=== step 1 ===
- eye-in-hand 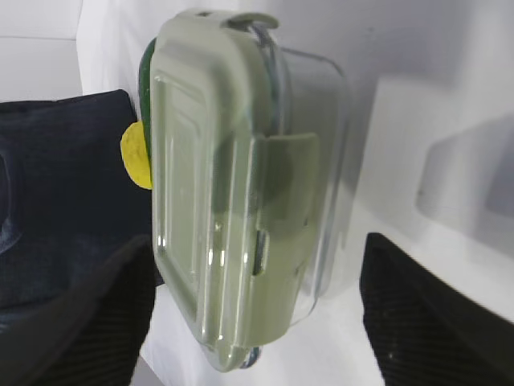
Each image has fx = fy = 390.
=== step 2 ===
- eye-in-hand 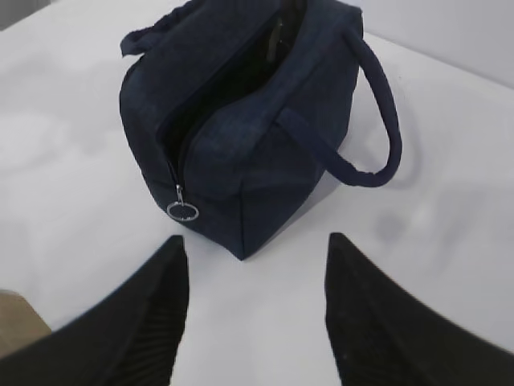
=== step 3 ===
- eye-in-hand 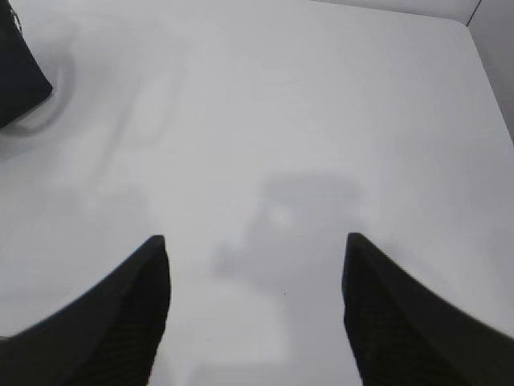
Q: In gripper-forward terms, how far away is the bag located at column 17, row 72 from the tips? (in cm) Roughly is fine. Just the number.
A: 33
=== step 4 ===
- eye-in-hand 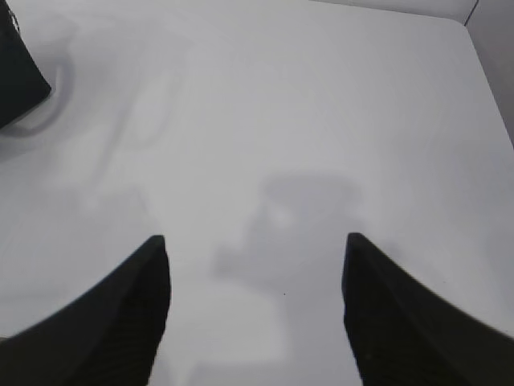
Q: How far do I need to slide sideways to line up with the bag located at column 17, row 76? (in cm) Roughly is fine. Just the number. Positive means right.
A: -25
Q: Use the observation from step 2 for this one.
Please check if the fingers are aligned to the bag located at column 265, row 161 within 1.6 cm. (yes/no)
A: no
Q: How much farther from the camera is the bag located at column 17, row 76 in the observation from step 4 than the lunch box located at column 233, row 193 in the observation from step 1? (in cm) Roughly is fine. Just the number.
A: 29
